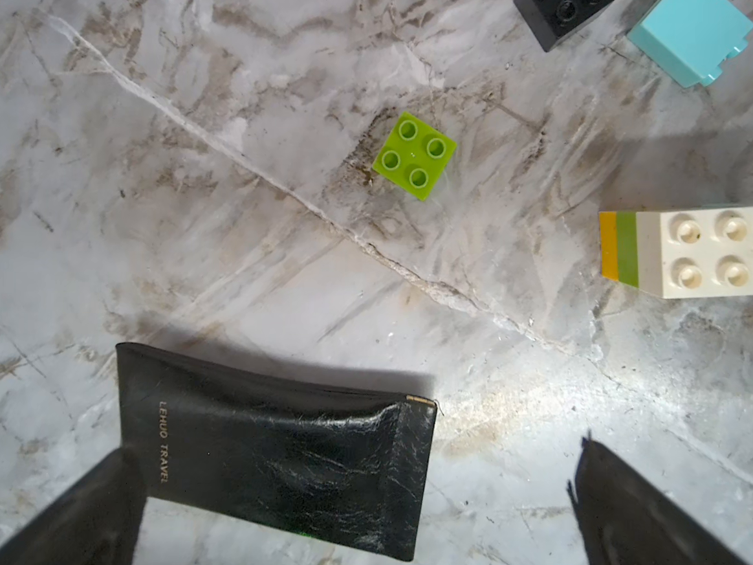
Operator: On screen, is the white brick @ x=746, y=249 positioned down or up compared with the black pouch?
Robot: up
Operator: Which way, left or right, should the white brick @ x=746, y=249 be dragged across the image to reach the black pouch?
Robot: left
